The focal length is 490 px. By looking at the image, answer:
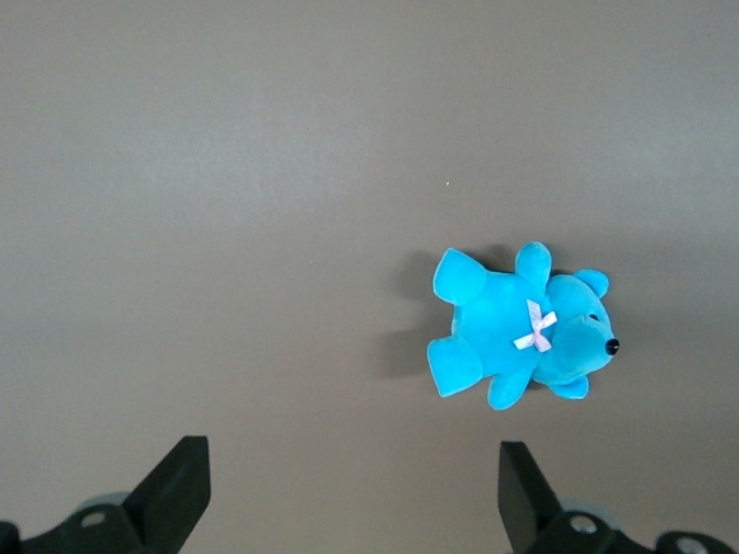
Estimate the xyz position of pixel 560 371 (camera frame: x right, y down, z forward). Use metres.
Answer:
(0.188, 0.093, 0.477)

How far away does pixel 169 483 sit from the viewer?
4.73 inches

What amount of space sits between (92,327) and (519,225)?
0.499 metres

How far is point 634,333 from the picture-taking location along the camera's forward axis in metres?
0.535

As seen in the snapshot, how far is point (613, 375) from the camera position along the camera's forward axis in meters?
0.545

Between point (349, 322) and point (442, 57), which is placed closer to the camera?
point (442, 57)

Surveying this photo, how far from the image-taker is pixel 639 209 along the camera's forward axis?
0.513 metres

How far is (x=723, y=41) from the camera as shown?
48.3cm

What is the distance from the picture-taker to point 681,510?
56.2 centimetres

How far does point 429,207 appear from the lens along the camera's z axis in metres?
0.530

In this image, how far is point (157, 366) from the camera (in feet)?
1.911

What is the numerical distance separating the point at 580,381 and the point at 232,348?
382 millimetres

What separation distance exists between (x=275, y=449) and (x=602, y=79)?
545 mm

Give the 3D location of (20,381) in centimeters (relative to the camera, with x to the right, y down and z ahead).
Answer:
(-41.7, 12.6, 60.0)

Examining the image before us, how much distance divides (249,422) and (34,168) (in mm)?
373

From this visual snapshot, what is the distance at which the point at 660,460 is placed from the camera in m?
0.553

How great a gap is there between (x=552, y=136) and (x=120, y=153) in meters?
0.465

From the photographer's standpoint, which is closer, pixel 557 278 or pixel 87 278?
pixel 557 278

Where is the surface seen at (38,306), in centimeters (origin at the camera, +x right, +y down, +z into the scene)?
(-38.4, 3.5, 58.2)

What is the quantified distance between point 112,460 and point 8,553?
60.0 centimetres

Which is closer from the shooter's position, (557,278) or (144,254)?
(557,278)
